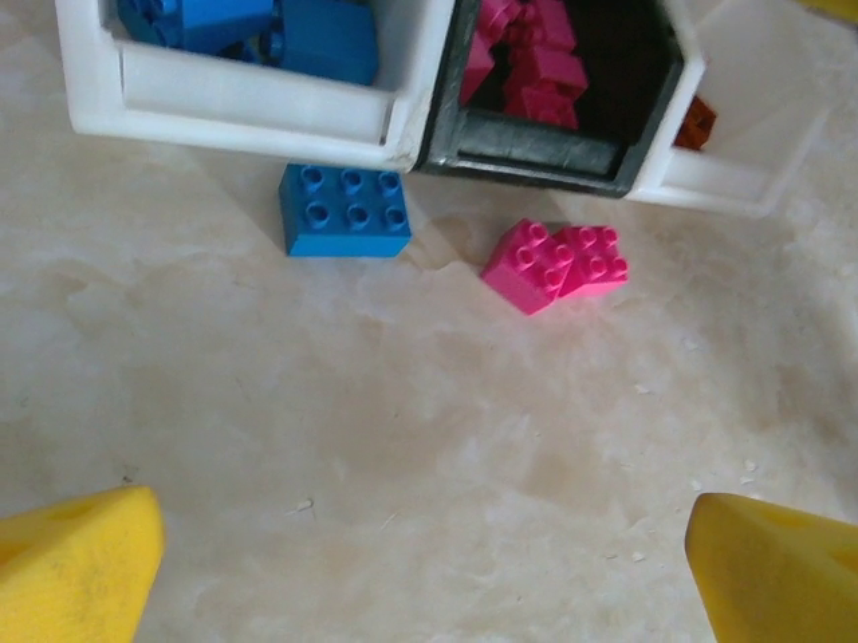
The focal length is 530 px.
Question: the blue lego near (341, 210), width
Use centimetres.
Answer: 3.4

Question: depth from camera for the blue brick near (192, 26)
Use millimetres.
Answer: 179

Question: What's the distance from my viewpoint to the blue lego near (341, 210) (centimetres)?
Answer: 20.5

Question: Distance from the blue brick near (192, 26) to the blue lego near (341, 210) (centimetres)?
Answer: 8.0

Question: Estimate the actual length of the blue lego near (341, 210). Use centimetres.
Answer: 4.9

